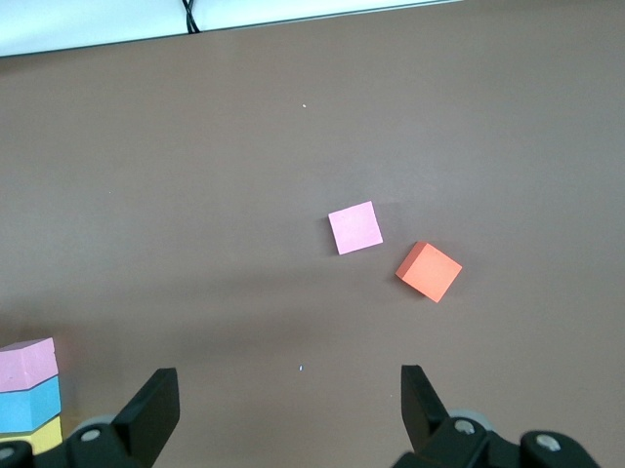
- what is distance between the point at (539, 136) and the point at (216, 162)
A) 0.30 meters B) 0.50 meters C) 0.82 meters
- B) 0.50 meters
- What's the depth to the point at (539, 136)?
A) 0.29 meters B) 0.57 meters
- B) 0.57 meters
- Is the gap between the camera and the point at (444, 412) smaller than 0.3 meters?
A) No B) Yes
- B) Yes
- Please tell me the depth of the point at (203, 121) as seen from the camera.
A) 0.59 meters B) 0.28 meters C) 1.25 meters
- A) 0.59 meters
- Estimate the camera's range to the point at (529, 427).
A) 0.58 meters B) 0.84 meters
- A) 0.58 meters
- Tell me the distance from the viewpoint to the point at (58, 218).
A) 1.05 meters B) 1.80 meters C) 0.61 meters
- C) 0.61 meters
